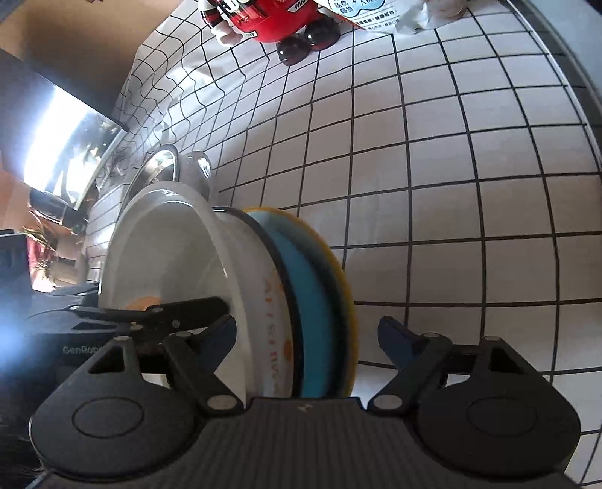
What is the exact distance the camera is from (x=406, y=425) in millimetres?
47

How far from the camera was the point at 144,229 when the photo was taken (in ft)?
0.40

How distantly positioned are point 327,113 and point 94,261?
831 mm

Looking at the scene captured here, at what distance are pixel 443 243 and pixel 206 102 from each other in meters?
0.44

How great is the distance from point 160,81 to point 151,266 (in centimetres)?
46.9

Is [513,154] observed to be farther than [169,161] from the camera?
No

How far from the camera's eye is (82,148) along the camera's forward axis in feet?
1.65

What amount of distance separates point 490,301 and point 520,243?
3.8 centimetres

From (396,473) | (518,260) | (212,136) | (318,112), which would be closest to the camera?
(396,473)

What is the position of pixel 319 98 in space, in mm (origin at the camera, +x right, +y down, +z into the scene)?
(14, -157, 257)

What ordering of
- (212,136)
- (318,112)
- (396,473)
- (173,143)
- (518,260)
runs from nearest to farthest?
(396,473) → (518,260) → (318,112) → (212,136) → (173,143)

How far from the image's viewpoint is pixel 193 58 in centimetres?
36.0

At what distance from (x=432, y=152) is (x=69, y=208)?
4.173 ft

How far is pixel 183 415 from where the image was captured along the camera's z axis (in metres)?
0.05

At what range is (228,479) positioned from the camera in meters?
0.03

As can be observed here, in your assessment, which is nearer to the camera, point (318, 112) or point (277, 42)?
point (318, 112)

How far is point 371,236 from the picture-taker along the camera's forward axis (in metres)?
0.19

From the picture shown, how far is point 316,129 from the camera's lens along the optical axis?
0.25 metres

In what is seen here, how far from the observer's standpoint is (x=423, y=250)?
164 mm

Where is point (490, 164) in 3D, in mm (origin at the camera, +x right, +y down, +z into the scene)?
(120, -57, 147)

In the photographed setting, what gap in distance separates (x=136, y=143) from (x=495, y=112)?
0.75 m

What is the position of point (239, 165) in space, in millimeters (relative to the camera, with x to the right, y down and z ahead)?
(-75, -100, 307)
